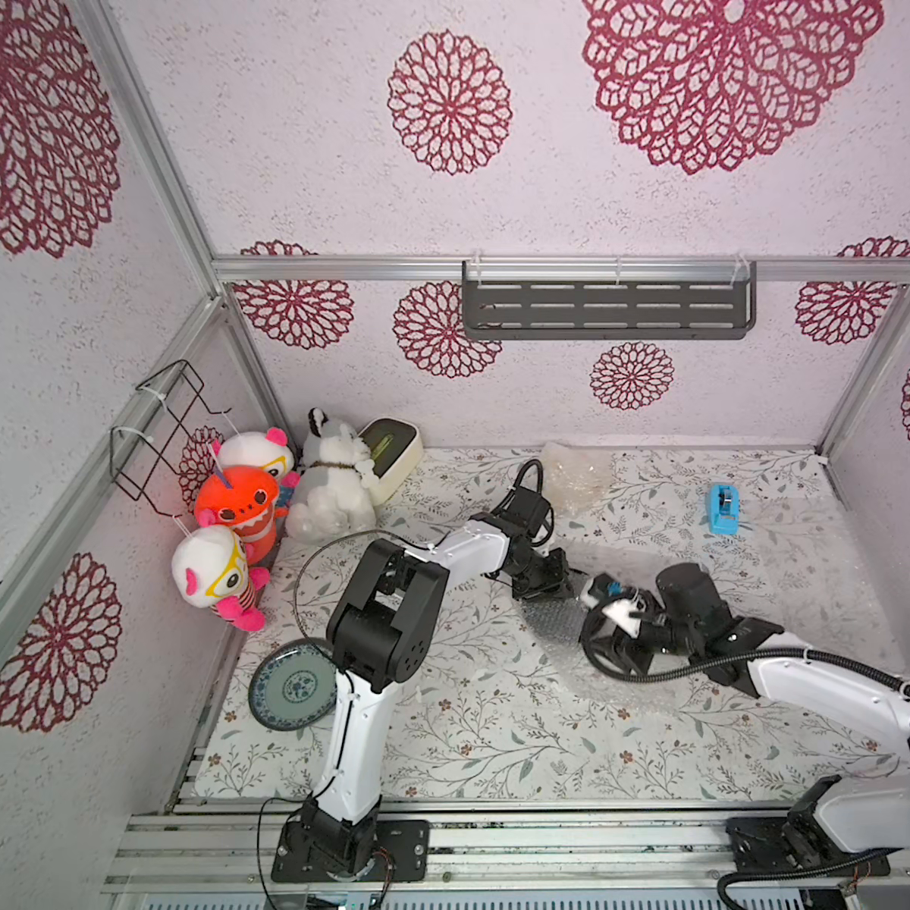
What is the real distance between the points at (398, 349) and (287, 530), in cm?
39.9
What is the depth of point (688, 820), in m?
0.789
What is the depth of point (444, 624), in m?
0.974
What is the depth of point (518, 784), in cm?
81.5
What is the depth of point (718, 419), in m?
1.240
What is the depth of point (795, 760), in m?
0.836
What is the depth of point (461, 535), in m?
0.712
